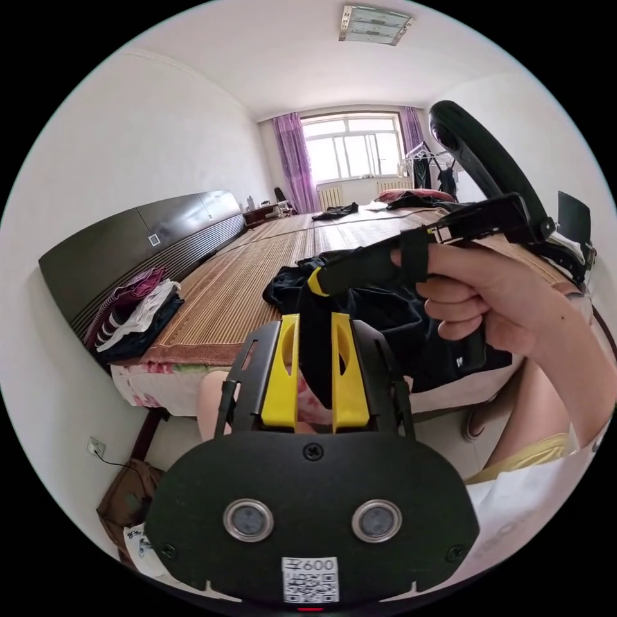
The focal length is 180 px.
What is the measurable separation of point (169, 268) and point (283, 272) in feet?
3.538

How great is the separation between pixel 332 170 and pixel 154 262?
5.290m

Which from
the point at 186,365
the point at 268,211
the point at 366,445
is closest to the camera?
the point at 366,445

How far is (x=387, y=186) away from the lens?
13.586 feet

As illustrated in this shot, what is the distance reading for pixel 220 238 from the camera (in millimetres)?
1875

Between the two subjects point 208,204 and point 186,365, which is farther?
point 208,204

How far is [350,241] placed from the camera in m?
0.924

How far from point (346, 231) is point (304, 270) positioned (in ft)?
2.101

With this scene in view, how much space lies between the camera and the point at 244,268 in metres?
0.926

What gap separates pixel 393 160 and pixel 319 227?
16.419ft

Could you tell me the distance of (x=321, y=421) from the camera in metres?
0.381

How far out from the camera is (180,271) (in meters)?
1.247

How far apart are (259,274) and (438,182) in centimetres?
394.7

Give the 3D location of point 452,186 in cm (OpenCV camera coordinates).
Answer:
(263.3, -237.4, 221.9)

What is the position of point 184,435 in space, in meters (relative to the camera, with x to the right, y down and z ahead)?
(-0.841, 0.802, 0.853)

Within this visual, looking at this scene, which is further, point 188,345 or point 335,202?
point 335,202

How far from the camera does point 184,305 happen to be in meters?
0.733

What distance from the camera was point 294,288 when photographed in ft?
1.835

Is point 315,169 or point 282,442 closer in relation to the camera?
point 282,442

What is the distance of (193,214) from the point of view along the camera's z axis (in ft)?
4.677

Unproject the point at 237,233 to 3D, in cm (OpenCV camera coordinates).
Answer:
(-105.3, -114.7, 229.6)

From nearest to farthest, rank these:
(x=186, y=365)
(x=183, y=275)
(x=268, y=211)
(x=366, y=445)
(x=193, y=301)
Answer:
(x=366, y=445) < (x=186, y=365) < (x=193, y=301) < (x=183, y=275) < (x=268, y=211)

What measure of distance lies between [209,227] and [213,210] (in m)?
0.293
